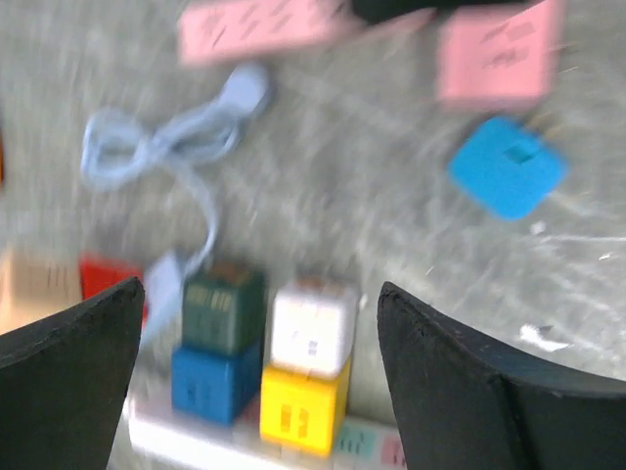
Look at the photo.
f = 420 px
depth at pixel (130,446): 45.5 centimeters
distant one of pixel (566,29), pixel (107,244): pixel (107,244)
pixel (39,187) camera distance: 45.3 centimeters
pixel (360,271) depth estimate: 36.1 centimeters
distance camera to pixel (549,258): 32.1 centimeters
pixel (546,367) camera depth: 8.1 centimeters
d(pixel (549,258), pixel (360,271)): 13.9 centimeters
